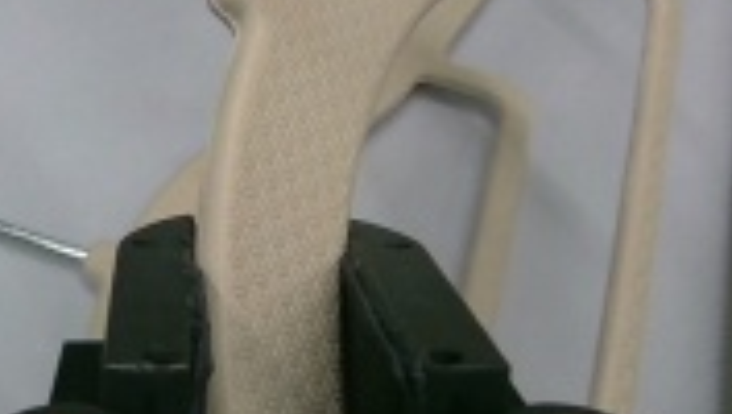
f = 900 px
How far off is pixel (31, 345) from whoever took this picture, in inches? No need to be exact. around 6 in
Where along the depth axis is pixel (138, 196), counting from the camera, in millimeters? around 177 mm
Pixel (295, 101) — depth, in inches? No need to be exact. around 3 in
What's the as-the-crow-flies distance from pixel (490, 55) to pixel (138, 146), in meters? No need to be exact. around 0.09 m
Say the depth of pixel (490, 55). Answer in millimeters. around 221 mm
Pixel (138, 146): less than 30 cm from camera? yes
